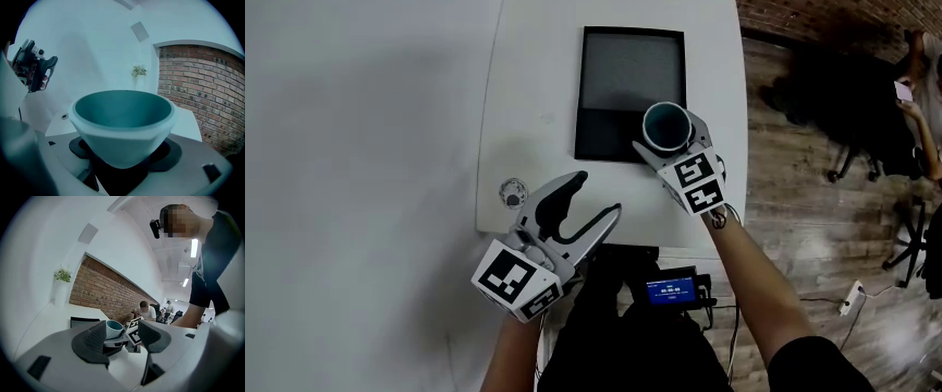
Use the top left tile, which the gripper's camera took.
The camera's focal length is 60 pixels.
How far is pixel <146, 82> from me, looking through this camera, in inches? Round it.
About 21 in from the camera.
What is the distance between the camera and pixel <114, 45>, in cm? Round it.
Somewhere near 39 cm.
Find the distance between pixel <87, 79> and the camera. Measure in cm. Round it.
36 cm or so.
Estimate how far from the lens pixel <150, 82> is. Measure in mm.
Pixel <150, 82> sits about 564 mm away.
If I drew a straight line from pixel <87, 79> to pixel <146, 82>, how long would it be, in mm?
Roughly 510 mm.
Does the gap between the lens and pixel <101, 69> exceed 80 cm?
no
